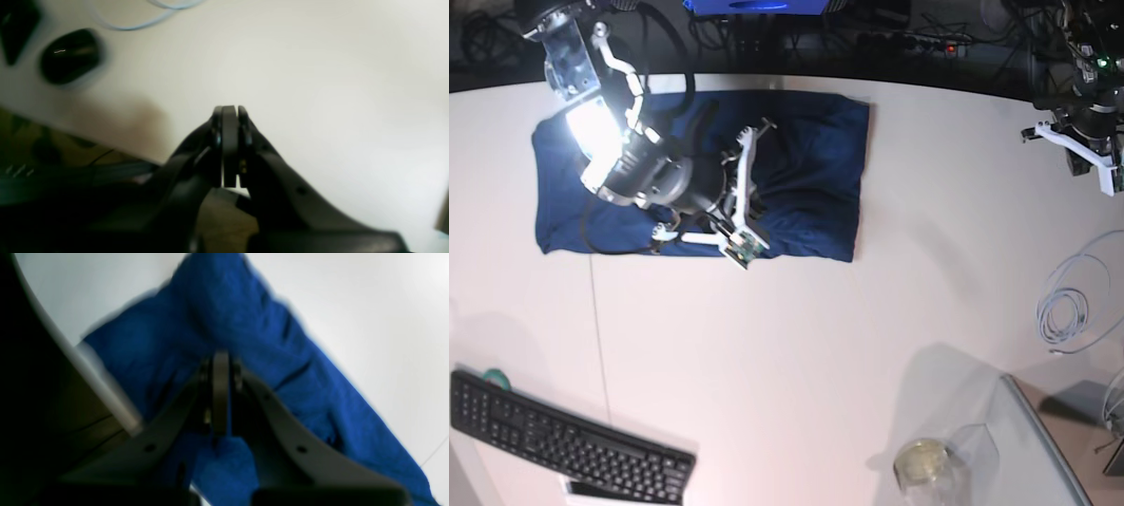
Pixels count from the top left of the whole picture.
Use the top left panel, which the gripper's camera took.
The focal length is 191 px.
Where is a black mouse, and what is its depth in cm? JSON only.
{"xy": [69, 55], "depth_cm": 28.4}
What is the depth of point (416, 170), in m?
0.201
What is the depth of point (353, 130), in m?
0.217
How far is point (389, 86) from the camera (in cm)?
21.1
